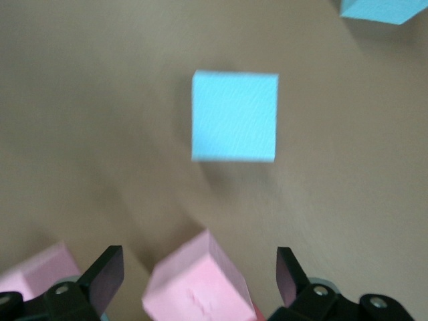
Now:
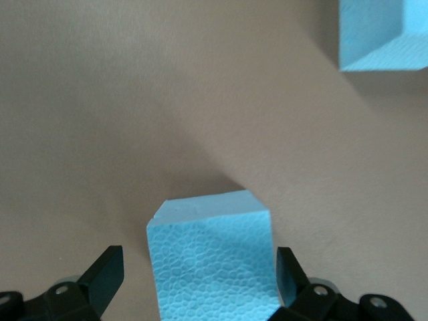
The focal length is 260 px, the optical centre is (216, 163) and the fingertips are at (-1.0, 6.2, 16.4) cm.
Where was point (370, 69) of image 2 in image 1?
[363, 18]
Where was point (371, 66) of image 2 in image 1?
[363, 14]
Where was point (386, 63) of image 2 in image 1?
[374, 13]
